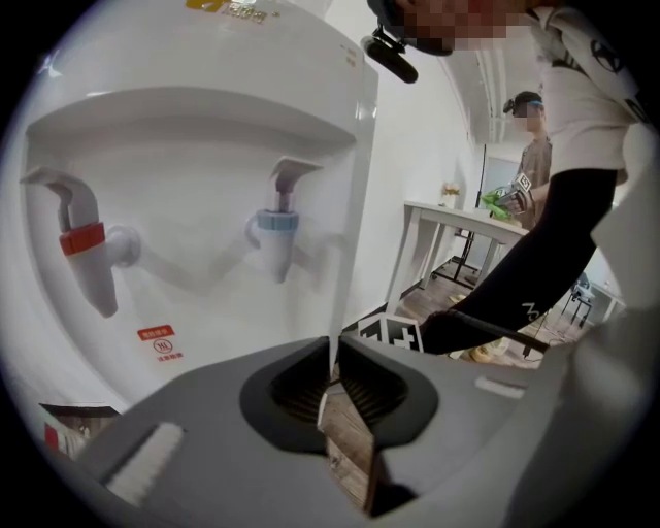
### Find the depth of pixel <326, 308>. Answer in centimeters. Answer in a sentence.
I'd estimate 18.2 cm.

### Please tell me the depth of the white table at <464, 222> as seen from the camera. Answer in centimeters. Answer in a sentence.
Its depth is about 54.1 cm.

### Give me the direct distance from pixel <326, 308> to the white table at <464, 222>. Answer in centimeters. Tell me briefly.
Just about 72.6 cm.

